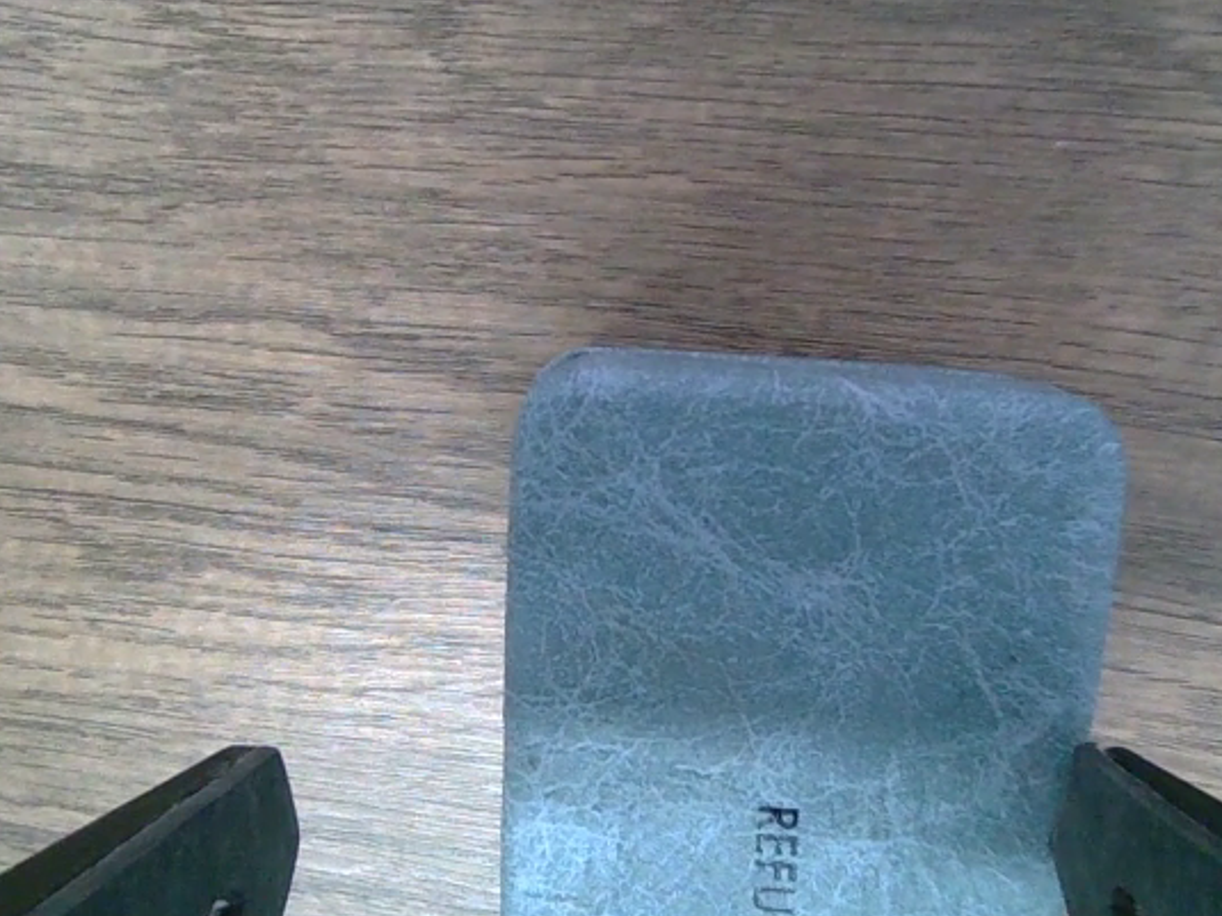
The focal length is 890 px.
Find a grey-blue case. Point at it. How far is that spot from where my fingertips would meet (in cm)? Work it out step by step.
Where the fingertips would meet: pixel (675, 801), depth: about 9.5 cm
Grey-blue case: pixel (809, 588), depth: about 9.4 cm
Forward = object depth - fingertip depth = 9.4 - 9.5 = -0.1 cm
Right of the fingertips: about 1.4 cm
Down from the fingertips: about -2.3 cm
Total distance = sqrt(forward^2 + right^2 + down^2) = sqrt((-0.1)^2 + 1.4^2 + (-2.3)^2) = 2.7 cm
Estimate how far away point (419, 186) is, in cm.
12.8
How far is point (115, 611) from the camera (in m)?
0.147
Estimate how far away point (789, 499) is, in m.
0.093
